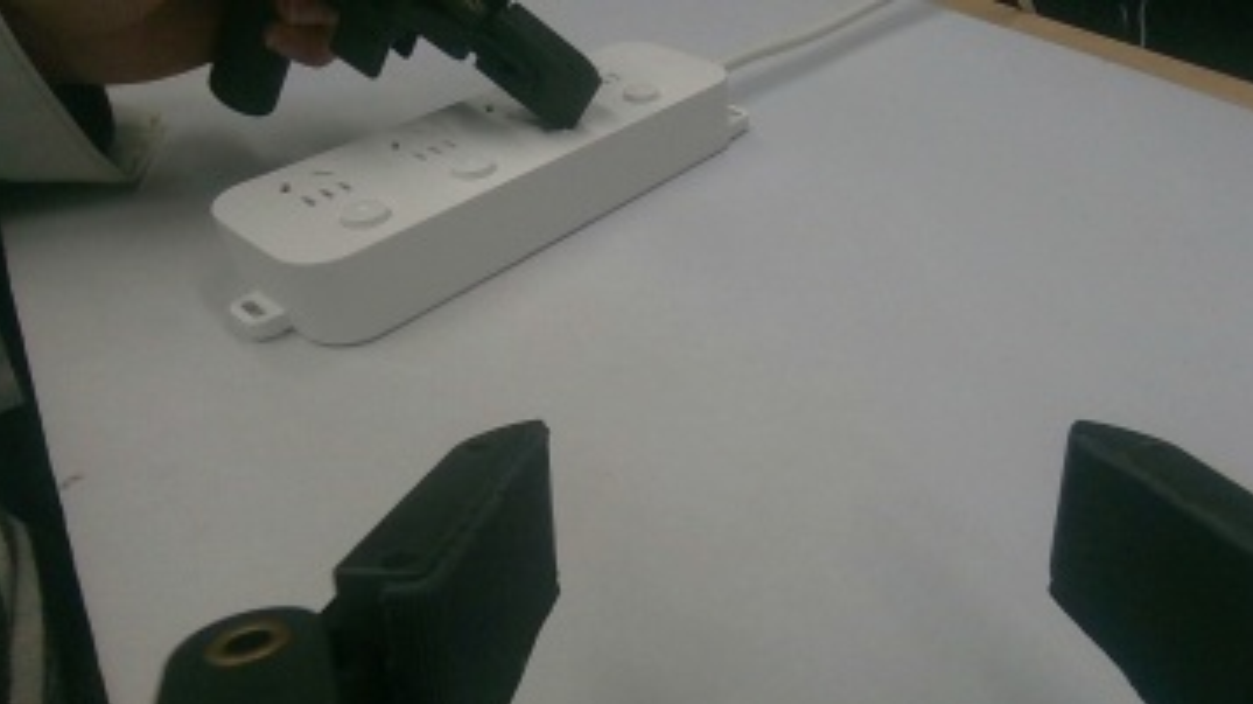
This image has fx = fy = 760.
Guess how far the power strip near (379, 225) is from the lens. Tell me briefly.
The power strip near (379, 225) sits about 23.4 cm away.

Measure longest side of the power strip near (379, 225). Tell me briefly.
close to 19.5 cm

